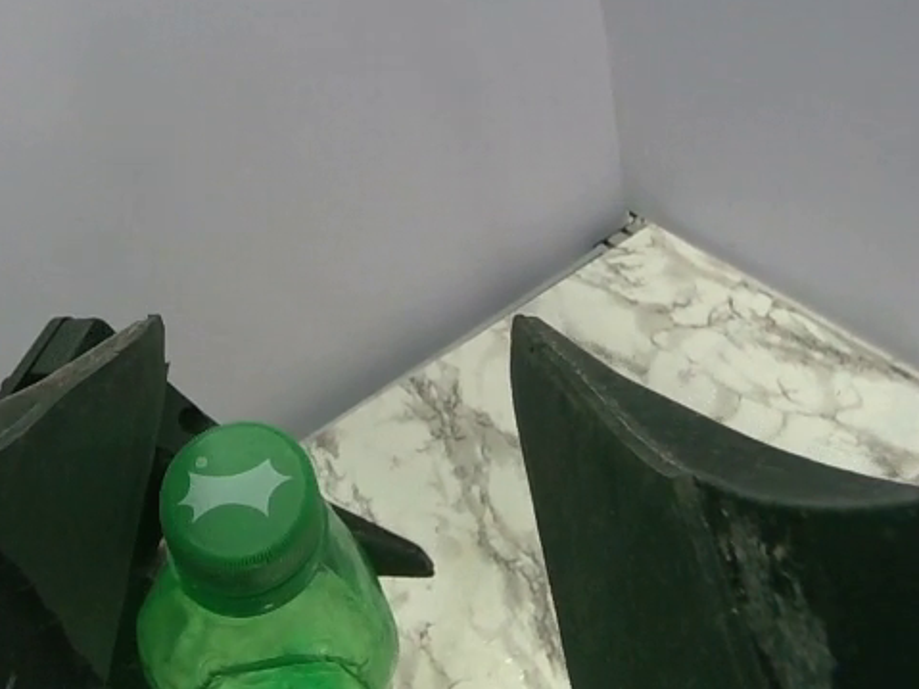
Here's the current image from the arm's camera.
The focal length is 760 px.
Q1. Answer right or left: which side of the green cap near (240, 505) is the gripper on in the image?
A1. right

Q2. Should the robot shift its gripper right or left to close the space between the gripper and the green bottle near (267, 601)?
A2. left

